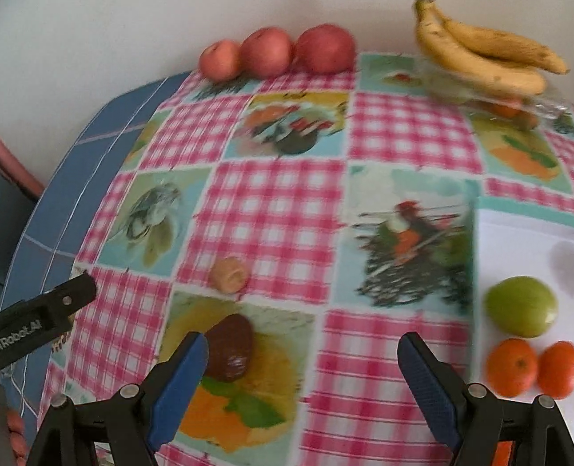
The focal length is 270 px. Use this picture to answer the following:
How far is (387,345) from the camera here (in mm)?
151

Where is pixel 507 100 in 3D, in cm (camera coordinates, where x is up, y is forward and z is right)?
(14.8, 18.9, 22.4)

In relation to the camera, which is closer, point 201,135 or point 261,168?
point 261,168

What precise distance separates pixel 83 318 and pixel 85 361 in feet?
0.148

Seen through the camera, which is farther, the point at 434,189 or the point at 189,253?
the point at 189,253

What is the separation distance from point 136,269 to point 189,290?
0.227ft

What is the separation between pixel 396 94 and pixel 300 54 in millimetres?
129

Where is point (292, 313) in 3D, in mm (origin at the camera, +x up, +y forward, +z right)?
(-54, 175, 3)

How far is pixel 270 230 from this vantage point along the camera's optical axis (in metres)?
0.211

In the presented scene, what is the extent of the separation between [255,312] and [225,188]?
119mm

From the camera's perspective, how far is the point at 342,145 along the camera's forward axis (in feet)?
0.771

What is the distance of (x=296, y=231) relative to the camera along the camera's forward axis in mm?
206

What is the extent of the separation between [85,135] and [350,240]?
594mm

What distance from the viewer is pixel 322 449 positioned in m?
0.126

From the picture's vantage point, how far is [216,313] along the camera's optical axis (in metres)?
0.187

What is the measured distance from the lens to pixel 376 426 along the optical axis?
12.7cm

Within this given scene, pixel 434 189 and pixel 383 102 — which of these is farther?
pixel 383 102

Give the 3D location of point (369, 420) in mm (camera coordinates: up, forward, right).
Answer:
(-111, 130, 49)

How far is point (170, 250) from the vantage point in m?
0.225

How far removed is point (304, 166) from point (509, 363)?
0.214 m

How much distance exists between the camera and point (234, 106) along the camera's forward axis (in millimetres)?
308

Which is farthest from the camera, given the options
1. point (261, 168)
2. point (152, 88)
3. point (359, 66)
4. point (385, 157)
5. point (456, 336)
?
point (152, 88)

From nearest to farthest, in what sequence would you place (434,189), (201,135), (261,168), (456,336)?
(456,336), (434,189), (261,168), (201,135)
